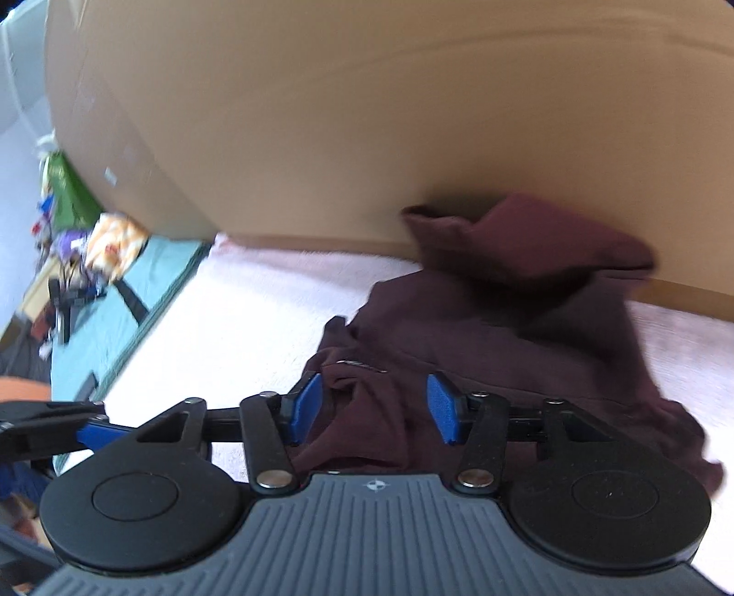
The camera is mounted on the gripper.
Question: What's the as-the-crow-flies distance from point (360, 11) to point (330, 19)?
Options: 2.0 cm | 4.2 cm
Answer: 2.0 cm

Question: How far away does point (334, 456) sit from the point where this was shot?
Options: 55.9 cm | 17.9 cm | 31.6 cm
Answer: 17.9 cm

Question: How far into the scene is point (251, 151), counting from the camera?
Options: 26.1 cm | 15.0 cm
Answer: 26.1 cm

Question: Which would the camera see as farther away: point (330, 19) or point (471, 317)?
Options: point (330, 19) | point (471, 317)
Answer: point (471, 317)

